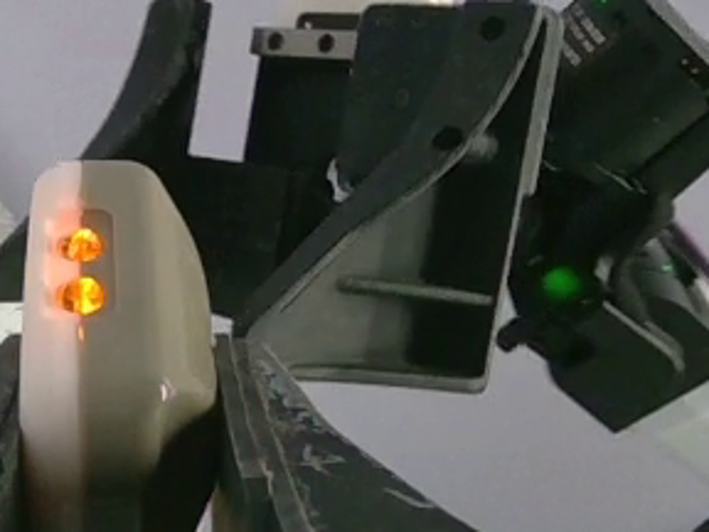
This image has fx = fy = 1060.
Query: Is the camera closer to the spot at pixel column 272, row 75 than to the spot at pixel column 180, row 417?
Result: no
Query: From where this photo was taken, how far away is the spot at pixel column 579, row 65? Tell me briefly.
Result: Depth: 35.9 centimetres.
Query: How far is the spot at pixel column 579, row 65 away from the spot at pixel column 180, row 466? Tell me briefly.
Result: 27.7 centimetres
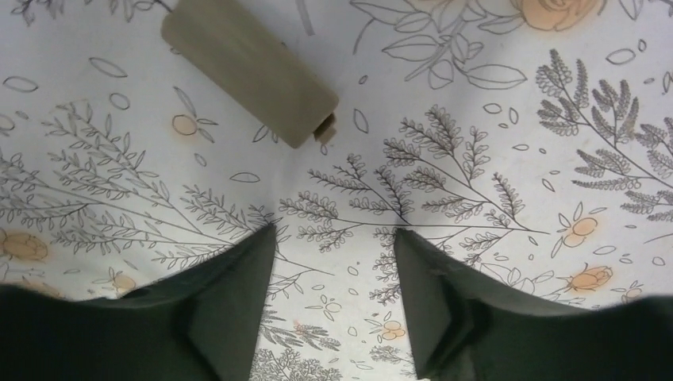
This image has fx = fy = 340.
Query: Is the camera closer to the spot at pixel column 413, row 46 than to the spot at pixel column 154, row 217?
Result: yes
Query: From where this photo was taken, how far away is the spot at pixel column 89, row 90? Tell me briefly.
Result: Depth: 11.7 centimetres.
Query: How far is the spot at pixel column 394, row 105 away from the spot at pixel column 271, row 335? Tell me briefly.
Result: 14.8 centimetres
